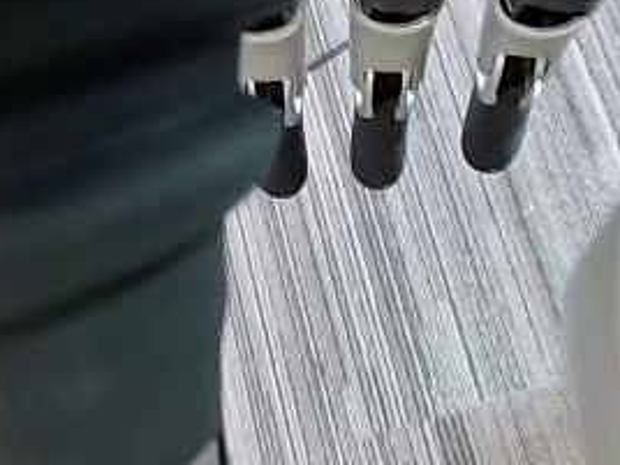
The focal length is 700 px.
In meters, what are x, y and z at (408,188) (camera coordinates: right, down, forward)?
(0.095, -0.042, 0.660)

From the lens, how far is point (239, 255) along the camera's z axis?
75.3 centimetres

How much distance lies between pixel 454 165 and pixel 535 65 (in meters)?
0.498

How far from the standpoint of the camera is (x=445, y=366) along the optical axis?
0.626 metres

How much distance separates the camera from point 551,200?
23.33 inches

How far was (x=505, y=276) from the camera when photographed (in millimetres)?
606

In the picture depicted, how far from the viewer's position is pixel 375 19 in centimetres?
13.5

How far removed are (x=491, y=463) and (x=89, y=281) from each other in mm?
599

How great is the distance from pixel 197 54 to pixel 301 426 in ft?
2.197

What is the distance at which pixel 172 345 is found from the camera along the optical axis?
0.214 feet

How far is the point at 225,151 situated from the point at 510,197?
0.579 metres

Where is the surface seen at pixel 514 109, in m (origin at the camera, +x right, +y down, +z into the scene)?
(0.052, -0.031, 0.174)

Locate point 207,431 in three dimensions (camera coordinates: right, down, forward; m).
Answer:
(-0.010, 0.020, 0.072)

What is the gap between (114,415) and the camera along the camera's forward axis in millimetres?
62

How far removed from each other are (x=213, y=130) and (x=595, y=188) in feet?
1.873

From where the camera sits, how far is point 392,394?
0.648 metres

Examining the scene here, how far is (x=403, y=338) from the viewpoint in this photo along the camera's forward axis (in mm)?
648
